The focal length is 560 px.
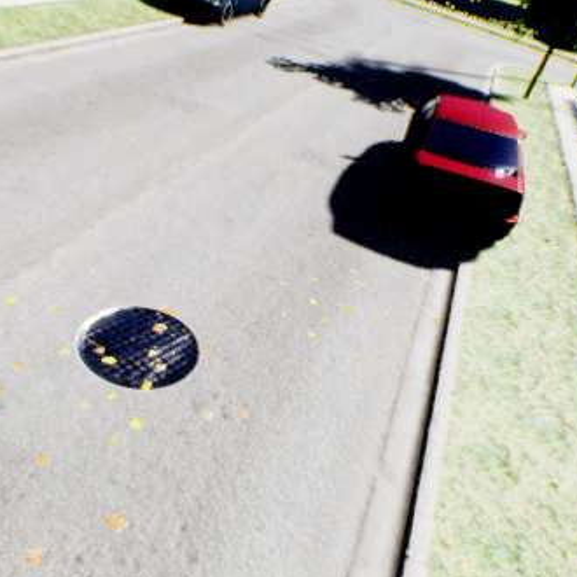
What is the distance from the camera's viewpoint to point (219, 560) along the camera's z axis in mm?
3855

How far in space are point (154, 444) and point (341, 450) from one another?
166 cm

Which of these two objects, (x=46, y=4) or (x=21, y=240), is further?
(x=46, y=4)

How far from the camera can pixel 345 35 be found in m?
20.9

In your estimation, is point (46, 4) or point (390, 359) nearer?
point (390, 359)

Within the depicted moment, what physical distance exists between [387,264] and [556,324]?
2386 mm

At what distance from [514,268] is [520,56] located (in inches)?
956

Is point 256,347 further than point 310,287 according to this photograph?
No

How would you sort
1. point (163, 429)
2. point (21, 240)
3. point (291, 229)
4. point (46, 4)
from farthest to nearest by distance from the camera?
point (46, 4) > point (291, 229) > point (21, 240) > point (163, 429)

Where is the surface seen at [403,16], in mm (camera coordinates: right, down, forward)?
(5799, -13842, 29310)

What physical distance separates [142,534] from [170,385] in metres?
1.44

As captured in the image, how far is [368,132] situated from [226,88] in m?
3.25

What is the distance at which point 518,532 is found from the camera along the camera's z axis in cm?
466

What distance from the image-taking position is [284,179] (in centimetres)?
930

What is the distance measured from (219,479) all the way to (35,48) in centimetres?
996

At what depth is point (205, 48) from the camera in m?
14.5

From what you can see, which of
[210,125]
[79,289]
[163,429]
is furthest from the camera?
[210,125]

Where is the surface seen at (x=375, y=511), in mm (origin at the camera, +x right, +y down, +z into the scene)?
(705, 1835, 4570)

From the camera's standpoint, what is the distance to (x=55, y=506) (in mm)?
3815

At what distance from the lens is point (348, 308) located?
268 inches

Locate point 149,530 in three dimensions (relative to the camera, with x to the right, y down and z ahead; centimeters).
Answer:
(-99, 172, 388)

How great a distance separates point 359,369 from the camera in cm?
595

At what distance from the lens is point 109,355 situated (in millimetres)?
5085
